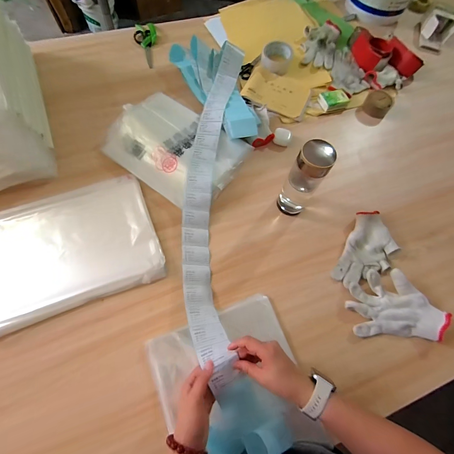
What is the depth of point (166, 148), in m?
0.625
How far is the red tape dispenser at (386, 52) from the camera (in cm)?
80.3
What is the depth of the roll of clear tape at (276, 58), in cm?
77.7
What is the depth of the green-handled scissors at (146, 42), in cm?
80.2
